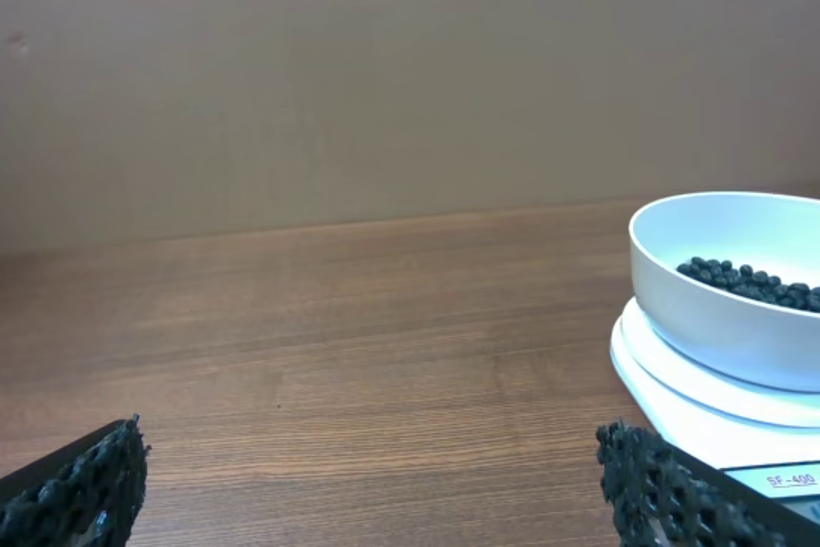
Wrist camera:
forward reach from the gripper tips to the white bowl at column 784, row 348 (m): 0.130
forward gap from the fingertips along the gripper's axis to the scale at column 781, row 438 (m): 0.126
